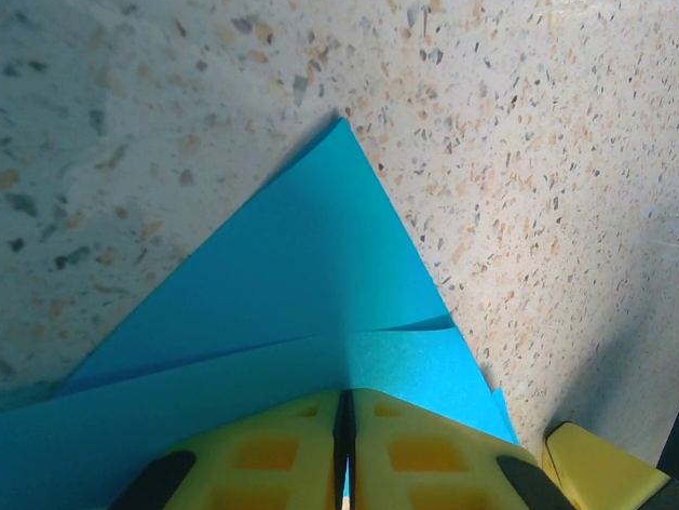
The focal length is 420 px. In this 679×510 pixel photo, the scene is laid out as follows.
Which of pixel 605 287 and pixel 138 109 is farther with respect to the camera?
pixel 605 287

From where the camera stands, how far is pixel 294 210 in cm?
7.0

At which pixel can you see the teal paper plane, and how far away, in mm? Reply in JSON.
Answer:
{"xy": [306, 276], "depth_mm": 75}

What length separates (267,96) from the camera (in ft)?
0.206

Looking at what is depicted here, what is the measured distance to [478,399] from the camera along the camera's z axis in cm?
12.9

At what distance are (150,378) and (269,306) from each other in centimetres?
2.1

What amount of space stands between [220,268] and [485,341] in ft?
0.305

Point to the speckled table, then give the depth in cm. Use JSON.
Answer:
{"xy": [554, 157], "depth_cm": 12.3}

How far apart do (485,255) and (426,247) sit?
26 millimetres

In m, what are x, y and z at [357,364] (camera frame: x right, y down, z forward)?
(0.004, 0.024, 0.091)

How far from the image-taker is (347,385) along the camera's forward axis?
9.1 centimetres

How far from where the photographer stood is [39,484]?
58mm

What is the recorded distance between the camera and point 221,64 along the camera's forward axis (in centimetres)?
5.7

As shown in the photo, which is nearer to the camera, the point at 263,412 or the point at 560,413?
the point at 263,412

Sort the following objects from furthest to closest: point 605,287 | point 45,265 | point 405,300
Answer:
point 605,287
point 405,300
point 45,265

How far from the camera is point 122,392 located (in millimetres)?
61

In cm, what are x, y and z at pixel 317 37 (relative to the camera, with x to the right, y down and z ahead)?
(-0.3, -3.4, 6.5)

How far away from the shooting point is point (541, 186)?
0.124 meters

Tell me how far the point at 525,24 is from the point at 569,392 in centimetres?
17.0
